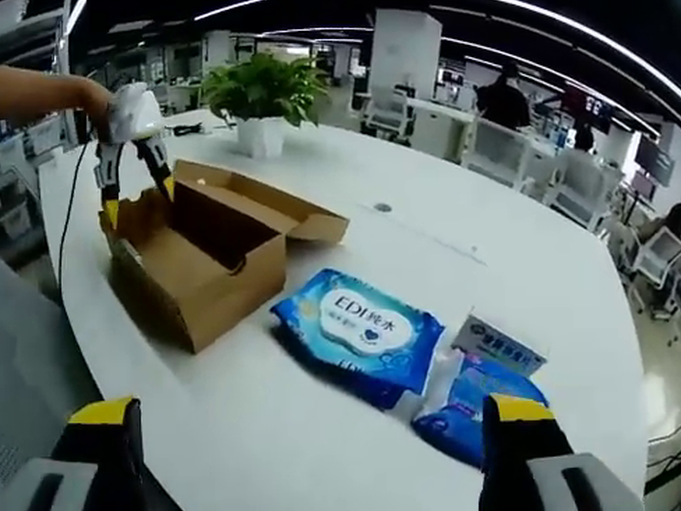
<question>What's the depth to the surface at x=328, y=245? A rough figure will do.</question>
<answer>0.50 metres</answer>
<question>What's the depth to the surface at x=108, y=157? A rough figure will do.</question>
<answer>0.28 metres</answer>
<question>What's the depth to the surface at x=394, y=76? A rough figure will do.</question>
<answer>4.74 metres</answer>
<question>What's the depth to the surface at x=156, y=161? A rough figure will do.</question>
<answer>0.35 metres</answer>
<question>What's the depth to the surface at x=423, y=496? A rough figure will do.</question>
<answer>0.20 metres</answer>
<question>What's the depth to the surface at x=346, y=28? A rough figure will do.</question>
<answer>4.72 metres</answer>
